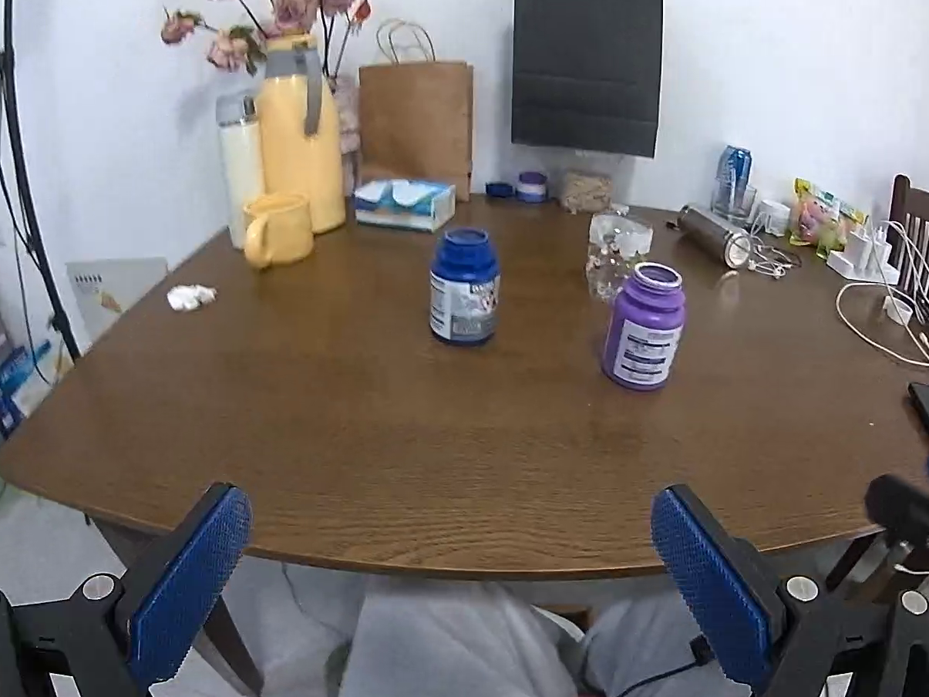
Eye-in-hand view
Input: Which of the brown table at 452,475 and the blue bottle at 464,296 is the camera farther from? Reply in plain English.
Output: For the brown table at 452,475 versus the blue bottle at 464,296, the deeper object is the blue bottle.
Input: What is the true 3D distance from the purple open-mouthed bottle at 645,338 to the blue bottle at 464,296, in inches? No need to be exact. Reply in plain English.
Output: The 3D distance between the purple open-mouthed bottle at 645,338 and the blue bottle at 464,296 comes to 6 in.
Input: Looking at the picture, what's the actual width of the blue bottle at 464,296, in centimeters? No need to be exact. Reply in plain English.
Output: The blue bottle at 464,296 is approximately 6 cm in width.
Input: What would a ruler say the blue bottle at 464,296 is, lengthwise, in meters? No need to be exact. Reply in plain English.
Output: The overall length of the blue bottle at 464,296 works out to 0.11 m.
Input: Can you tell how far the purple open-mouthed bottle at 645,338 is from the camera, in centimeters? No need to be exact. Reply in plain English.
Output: The purple open-mouthed bottle at 645,338 sits 36 cm from the camera.
